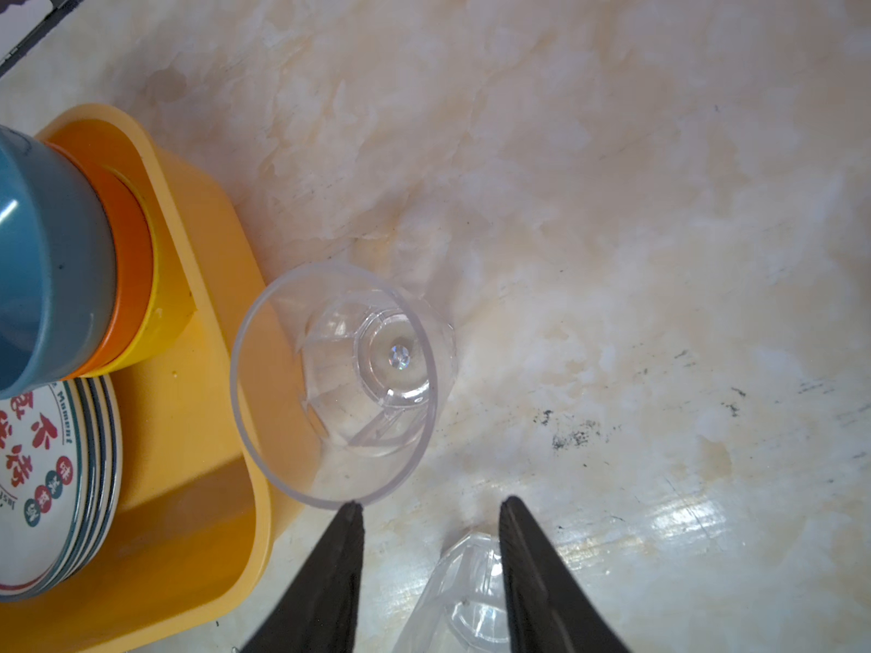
measured fingertip distance to the tumbler @ (374, 362) (centimeters) = 13
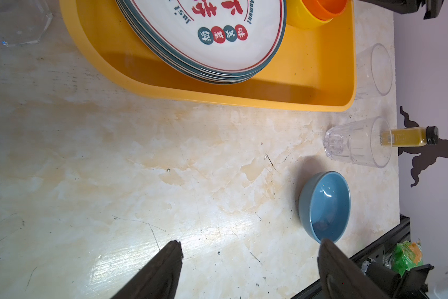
measured fingertip distance to the yellow bowl @ (307, 21) (centimeters) = 30
